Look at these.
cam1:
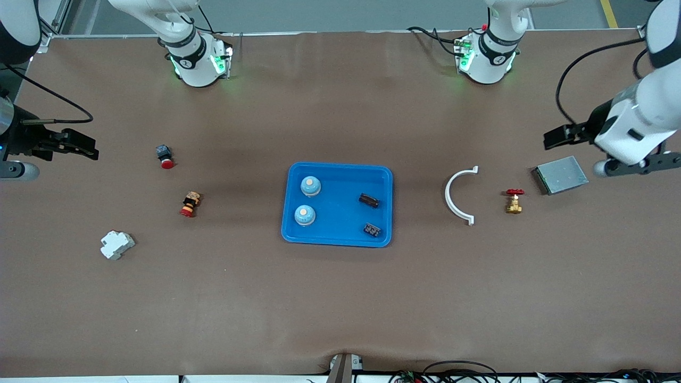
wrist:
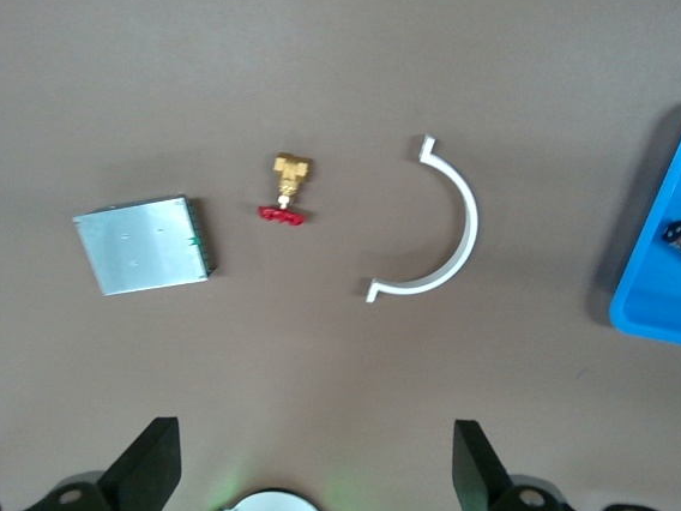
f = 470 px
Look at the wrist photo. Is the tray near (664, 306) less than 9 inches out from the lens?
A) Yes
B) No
B
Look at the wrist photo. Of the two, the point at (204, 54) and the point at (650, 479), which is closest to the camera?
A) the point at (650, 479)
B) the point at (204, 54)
B
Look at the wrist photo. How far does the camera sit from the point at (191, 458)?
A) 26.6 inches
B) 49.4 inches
A
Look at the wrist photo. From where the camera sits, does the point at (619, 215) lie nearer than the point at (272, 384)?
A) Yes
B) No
A
